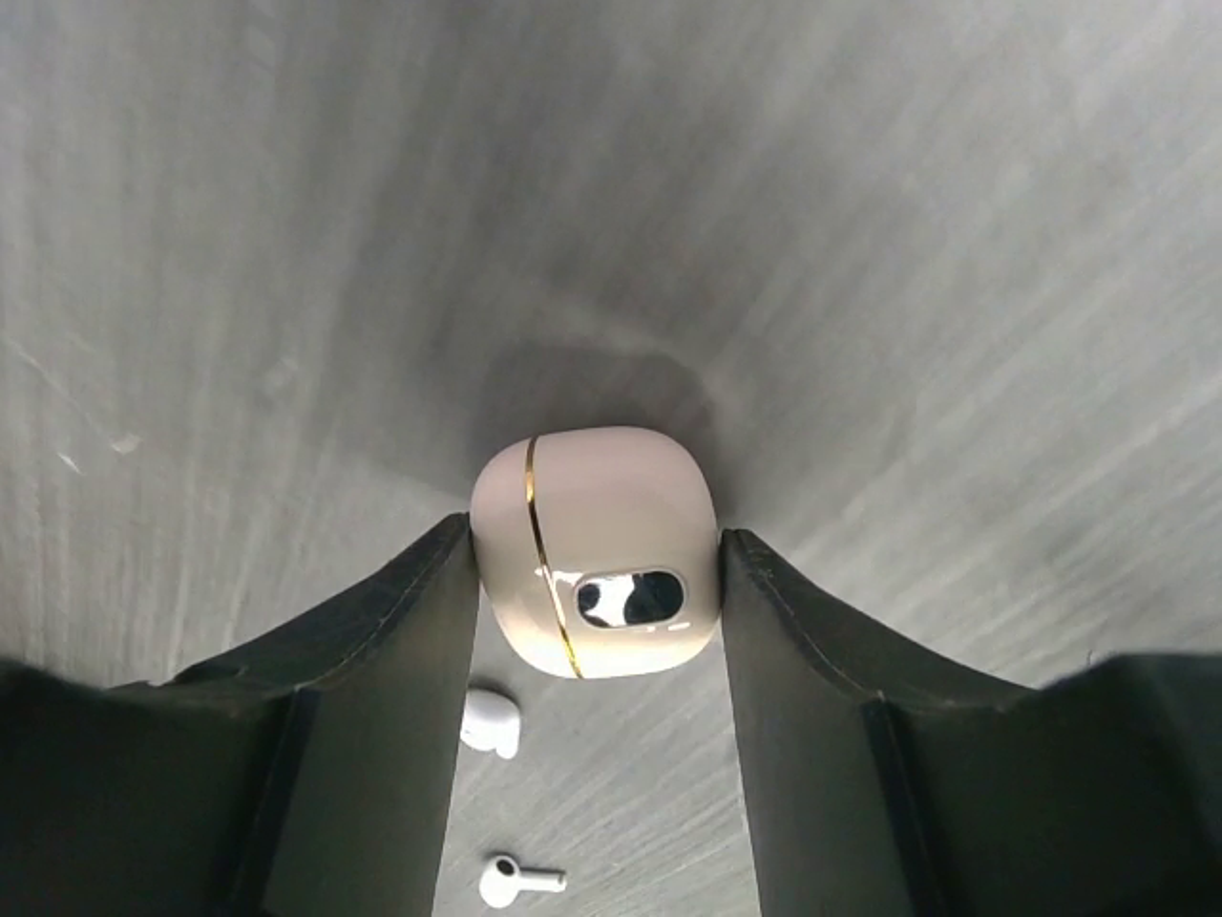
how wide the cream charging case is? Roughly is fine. Around 0.04 meters
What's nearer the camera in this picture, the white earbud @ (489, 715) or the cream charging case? The cream charging case
